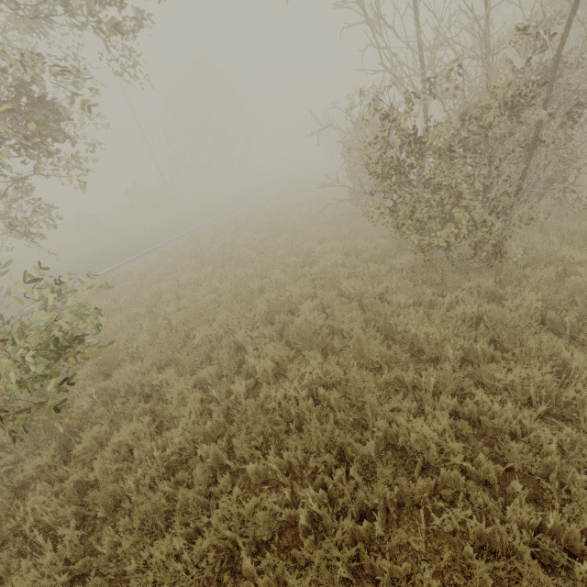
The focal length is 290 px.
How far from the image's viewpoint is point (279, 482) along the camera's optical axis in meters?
3.70

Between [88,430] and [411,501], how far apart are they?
15.5 ft

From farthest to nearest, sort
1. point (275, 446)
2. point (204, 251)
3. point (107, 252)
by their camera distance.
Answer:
point (107, 252) → point (204, 251) → point (275, 446)

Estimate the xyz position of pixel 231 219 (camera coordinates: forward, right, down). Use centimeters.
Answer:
(1775, -374, -447)

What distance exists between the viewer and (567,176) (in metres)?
7.20

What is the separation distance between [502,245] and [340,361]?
3.71 metres

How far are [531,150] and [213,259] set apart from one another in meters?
9.65

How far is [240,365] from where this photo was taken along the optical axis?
596cm

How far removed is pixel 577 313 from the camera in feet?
15.3

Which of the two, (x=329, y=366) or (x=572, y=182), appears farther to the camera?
(x=572, y=182)

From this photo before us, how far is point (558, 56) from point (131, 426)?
831cm

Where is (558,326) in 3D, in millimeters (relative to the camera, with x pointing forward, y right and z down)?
(4836, 4360, 552)

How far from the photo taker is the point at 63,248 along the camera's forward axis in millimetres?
23750

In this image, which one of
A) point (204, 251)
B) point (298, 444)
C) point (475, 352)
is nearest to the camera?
point (298, 444)

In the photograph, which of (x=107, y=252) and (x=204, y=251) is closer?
(x=204, y=251)

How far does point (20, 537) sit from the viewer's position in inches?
147

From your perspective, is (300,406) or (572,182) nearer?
(300,406)

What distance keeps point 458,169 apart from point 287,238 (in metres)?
7.61

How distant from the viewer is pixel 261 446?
3955 mm

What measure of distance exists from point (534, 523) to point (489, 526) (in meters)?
0.38

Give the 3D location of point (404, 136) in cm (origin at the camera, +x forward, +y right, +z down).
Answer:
(529, 199, -283)

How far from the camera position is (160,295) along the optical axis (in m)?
9.84

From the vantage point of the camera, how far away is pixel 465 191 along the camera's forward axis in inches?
219
